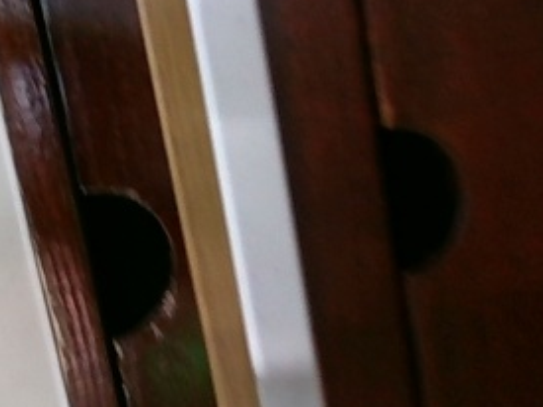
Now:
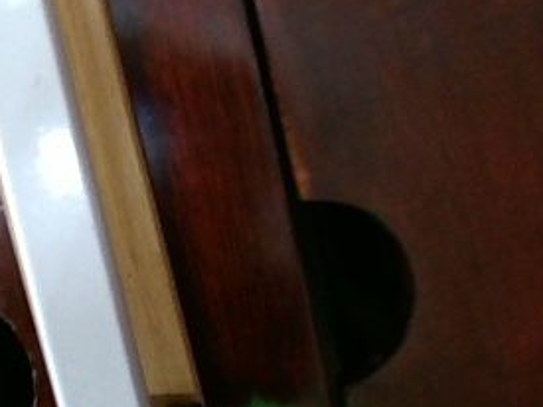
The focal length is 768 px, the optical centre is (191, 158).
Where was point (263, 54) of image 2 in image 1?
[363, 12]
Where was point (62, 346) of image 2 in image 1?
[242, 221]
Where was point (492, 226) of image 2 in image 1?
[521, 153]
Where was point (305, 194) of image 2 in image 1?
[388, 124]
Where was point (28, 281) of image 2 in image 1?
[220, 170]
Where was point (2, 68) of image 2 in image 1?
[215, 7]
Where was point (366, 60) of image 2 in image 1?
[438, 21]
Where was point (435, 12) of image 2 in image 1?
out of view
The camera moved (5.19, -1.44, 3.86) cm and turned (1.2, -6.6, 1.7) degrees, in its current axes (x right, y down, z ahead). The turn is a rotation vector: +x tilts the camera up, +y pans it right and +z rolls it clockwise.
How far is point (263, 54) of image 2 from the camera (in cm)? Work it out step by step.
Same point in image 1: (363, 12)
Lens distortion: small
With the camera's turn undone = (363, 12) rotated by (-1.2, 6.6, -1.7) degrees = (454, 18)
Parallax in x = 454 - 263 = 191 px
Pixels from centre = 454 - 191 = 263 px
Depth = (focal length * move right - pixels from centre * move ahead) / parallax = (768 * 5.19 - 263 * 3.86) / 191 = (3985.92 - 1015.18) / 191 = 2970.74 / 191 = 15.6 cm
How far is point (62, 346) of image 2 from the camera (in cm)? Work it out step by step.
Same point in image 1: (242, 221)
Lens distortion: small
With the camera's turn undone = (242, 221) rotated by (-1.2, 6.6, -1.7) degrees = (334, 235)
Parallax in x = 334 - 62 = 272 px
Pixels from centre = 334 - 191 = 143 px
Depth = (focal length * move right - pixels from centre * move ahead) / parallax = (768 * 5.19 - 143 * 3.86) / 272 = (3985.92 - 551.98) / 272 = 3433.94 / 272 = 12.6 cm
